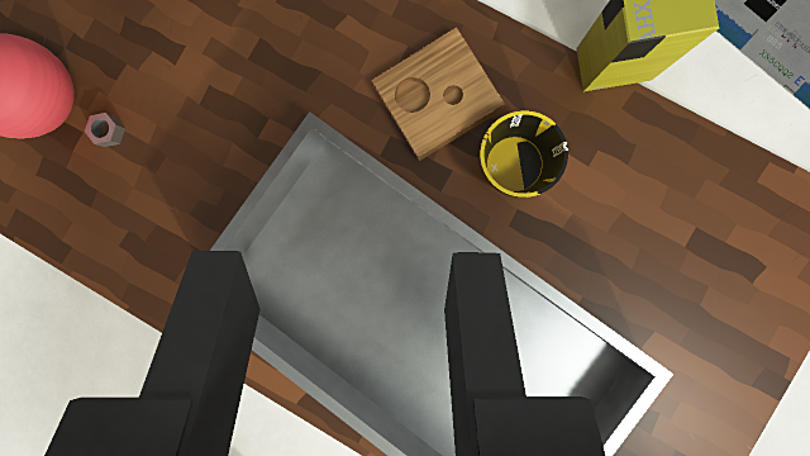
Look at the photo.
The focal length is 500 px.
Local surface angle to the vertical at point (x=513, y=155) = 90°
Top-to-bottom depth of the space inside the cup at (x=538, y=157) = 3.7 cm
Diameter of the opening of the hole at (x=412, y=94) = 2.2 cm
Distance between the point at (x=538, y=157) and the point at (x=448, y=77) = 7.5 cm
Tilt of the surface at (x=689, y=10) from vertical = 90°
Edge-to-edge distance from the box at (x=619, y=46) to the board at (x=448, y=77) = 5.2 cm
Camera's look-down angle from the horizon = 85°
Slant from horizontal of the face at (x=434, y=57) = 0°
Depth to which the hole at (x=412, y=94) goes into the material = 0.8 cm
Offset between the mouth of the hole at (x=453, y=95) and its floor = 0.7 cm
